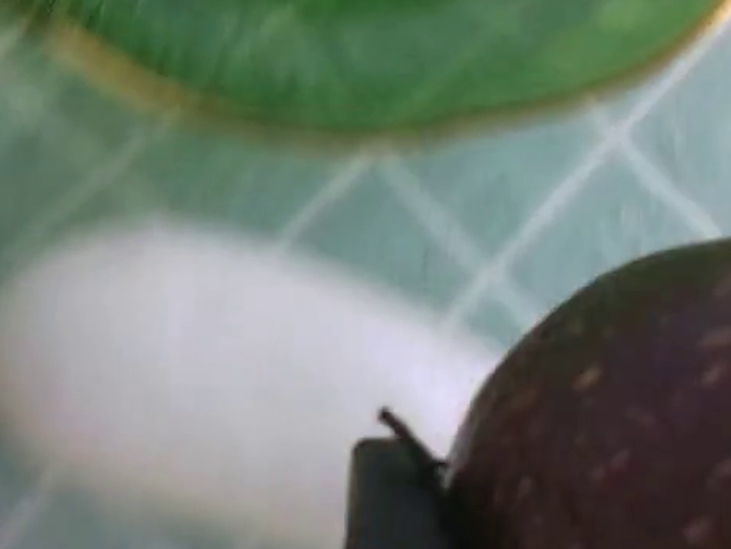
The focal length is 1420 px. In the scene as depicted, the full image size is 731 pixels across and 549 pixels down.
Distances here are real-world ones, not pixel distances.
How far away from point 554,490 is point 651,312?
14mm

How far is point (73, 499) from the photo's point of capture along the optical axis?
12.12 inches

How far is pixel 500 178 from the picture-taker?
1.163 ft

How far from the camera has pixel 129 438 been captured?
26.5 cm

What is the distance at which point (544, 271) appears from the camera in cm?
34.9

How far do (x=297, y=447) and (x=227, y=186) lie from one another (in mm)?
84

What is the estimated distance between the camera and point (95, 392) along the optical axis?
26.6 centimetres

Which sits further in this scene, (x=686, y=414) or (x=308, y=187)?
(x=308, y=187)

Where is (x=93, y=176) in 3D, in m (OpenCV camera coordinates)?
(-0.063, -0.022, 0.324)

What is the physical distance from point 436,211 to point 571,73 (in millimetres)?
49

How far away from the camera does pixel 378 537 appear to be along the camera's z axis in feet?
0.33

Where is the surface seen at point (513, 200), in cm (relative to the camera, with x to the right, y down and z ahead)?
(3.6, -1.8, 35.3)

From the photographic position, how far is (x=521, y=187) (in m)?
0.35

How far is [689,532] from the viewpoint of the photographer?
8.9 centimetres

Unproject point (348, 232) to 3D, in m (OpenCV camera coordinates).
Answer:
(-0.004, -0.010, 0.341)

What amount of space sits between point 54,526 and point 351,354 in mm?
80

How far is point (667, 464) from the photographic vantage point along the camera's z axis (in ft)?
0.30

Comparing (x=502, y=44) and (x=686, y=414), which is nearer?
(x=686, y=414)
